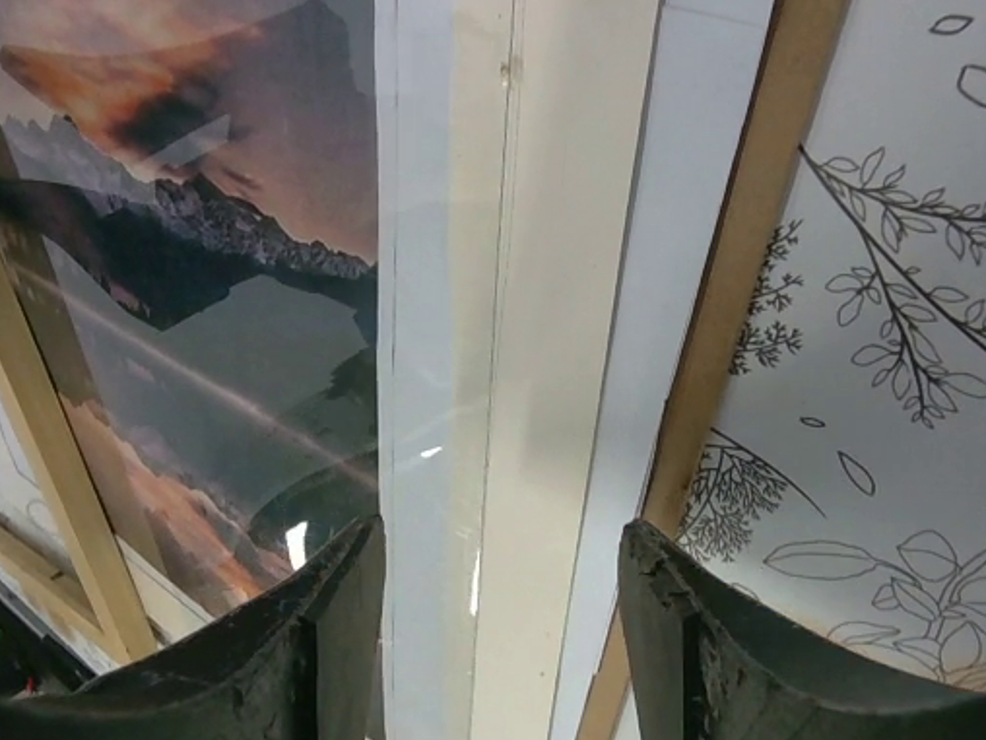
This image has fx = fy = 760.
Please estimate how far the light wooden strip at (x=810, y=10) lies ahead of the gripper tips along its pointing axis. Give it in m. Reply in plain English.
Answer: I'd say 0.026 meters.
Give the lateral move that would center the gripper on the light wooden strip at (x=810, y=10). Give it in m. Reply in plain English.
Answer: Close to 0.042 meters to the right.
